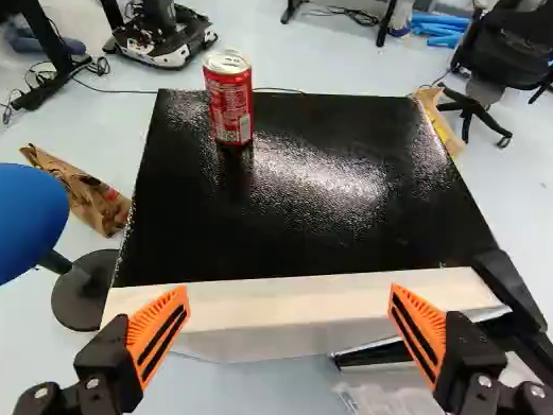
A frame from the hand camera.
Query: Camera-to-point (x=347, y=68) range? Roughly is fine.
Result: Depth: 213 centimetres.
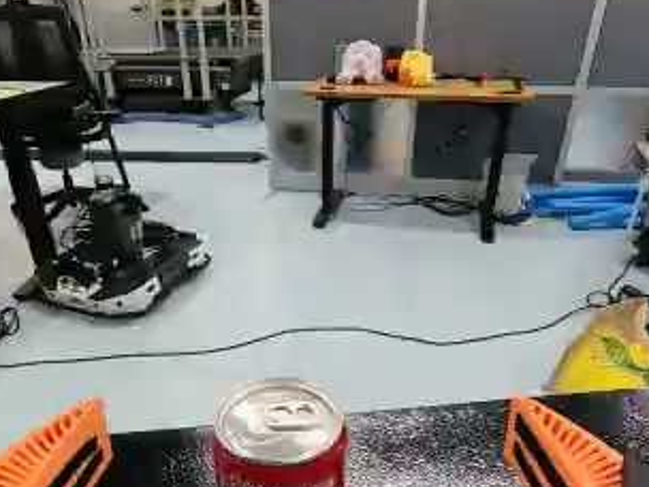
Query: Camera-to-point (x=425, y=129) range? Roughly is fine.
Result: Depth: 302 centimetres.
